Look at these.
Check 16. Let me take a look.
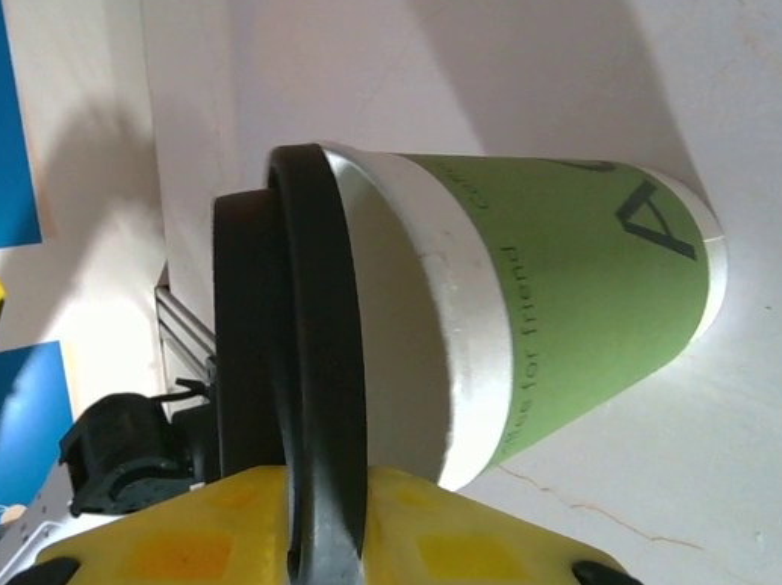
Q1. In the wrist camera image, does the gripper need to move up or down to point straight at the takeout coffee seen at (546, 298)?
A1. Up

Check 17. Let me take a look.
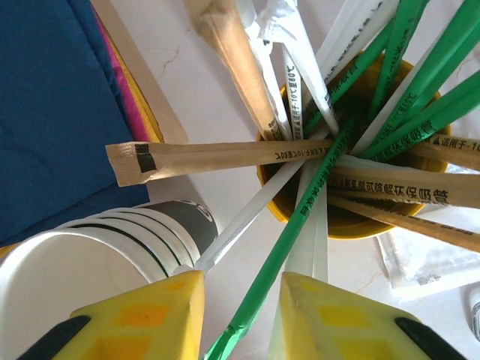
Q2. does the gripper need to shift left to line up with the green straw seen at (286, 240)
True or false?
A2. False

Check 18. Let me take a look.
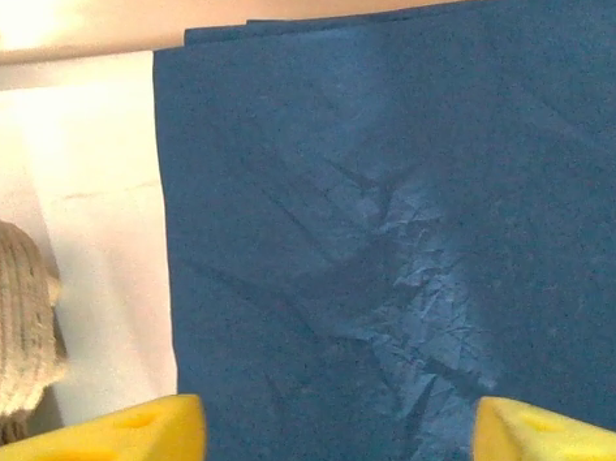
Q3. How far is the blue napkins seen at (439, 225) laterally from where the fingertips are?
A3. Right by 36 mm

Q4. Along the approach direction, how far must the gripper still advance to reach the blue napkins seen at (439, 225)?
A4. Approx. 98 mm

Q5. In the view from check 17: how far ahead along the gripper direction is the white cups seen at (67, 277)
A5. Approx. 58 mm

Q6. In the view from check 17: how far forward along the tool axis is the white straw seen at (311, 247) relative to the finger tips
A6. Approx. 39 mm

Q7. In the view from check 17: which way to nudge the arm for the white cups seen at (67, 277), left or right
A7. Left

